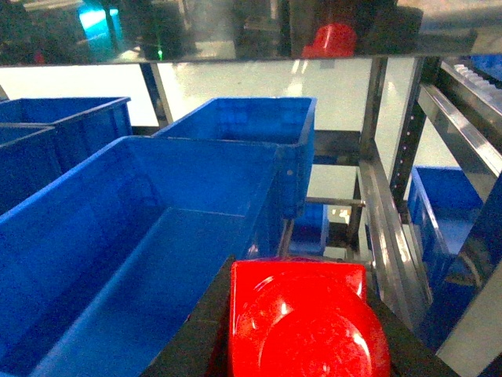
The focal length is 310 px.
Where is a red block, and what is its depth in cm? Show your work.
Pixel: (302, 322)
Edges: (230, 317), (376, 317)
Size in pixels = 376 - 230 = 146 px
Real size ≈ 3.0 cm
Depth = focal length · real size / size in pixels = 310 · 3.0 / 146 = 6.4 cm
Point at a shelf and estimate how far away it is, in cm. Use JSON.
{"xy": [384, 204], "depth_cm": 68.4}
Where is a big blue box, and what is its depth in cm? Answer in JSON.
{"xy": [94, 228], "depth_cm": 54.7}
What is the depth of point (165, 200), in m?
0.664
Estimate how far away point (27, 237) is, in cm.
42.2
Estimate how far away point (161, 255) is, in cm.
55.9
